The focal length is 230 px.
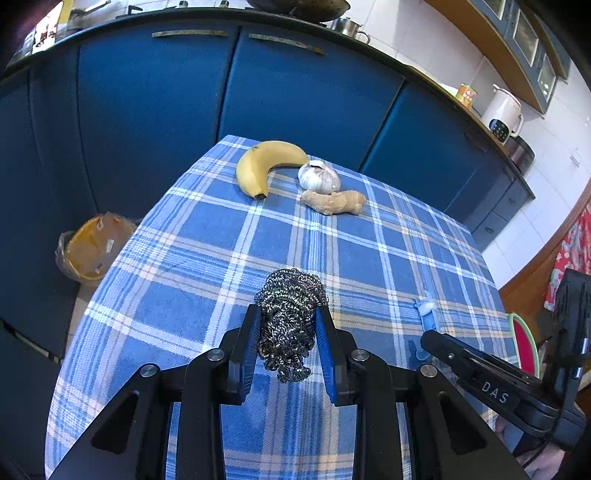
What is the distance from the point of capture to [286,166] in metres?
0.309

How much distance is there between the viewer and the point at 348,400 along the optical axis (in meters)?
0.064

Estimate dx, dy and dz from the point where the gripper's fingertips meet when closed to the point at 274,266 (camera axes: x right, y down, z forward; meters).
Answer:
(-0.014, -0.023, 0.064)

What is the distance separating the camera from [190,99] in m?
0.360

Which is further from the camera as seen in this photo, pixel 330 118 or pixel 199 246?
pixel 330 118

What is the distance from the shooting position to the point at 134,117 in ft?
1.137

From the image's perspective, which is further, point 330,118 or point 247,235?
point 330,118

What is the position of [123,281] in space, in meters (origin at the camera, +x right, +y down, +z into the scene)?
(-0.129, 0.023, 0.140)

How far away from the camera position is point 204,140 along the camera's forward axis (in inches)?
17.24

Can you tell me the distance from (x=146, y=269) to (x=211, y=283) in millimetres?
56

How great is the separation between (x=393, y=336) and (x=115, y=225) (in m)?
0.703

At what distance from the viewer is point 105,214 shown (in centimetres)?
51.4

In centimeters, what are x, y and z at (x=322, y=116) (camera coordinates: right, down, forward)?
(7.2, -30.6, 44.2)

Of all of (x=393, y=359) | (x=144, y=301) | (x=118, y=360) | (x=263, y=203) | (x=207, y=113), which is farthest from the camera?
(x=207, y=113)

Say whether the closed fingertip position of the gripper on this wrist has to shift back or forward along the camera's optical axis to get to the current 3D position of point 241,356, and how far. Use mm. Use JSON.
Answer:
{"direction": "back", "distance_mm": 54}

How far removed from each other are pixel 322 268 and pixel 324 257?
0.014 m

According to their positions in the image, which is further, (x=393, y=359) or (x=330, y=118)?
(x=330, y=118)

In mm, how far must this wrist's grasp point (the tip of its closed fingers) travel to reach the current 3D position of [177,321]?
79

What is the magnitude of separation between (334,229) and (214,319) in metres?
0.161

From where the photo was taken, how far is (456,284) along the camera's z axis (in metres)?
0.259

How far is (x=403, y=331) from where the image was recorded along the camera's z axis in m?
0.186

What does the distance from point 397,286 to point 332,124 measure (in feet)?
1.345

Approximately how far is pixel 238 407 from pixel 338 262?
0.515 ft

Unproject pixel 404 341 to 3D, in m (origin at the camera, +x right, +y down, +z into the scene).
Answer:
(0.105, 0.082, 0.179)

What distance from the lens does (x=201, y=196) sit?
225mm

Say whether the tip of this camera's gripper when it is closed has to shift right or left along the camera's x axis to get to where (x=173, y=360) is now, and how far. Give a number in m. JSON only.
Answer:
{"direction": "left", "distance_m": 0.075}

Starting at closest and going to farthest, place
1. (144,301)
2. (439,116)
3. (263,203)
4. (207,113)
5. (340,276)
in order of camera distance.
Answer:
(144,301)
(340,276)
(263,203)
(207,113)
(439,116)
